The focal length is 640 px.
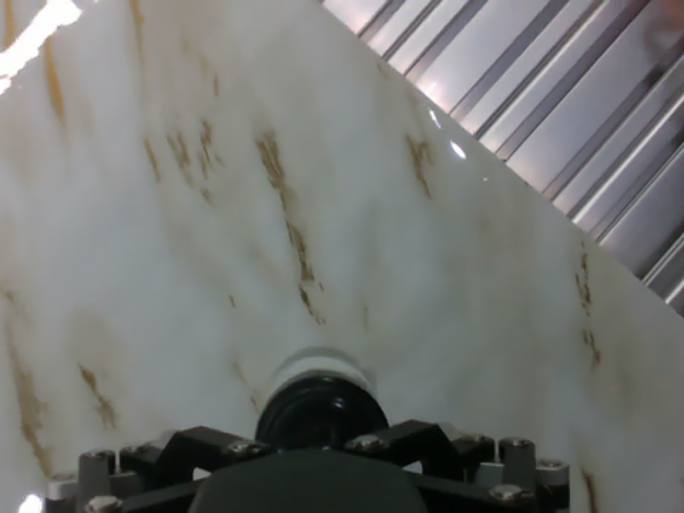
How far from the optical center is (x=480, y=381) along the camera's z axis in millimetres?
408

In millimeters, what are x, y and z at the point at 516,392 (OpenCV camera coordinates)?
(109, 85, 409)

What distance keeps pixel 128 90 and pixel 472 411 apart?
0.969 ft

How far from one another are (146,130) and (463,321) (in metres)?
0.234

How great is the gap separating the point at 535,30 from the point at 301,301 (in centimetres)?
23.0

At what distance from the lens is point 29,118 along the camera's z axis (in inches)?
15.65

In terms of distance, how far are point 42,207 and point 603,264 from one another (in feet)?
1.164

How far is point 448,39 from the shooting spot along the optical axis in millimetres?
417

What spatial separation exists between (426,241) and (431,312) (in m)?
0.045

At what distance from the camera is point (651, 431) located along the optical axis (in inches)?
16.27

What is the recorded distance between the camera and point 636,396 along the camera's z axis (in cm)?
41.3

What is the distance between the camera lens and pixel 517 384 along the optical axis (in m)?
0.409

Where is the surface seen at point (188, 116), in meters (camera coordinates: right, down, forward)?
(-0.097, -0.089, 0.403)

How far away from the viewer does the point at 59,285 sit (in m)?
0.396

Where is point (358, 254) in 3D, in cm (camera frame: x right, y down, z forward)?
(1.0, -0.1, 40.7)

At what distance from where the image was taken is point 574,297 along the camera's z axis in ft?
1.356

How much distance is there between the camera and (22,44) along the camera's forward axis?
39.8 centimetres

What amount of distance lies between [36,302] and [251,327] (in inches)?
5.28
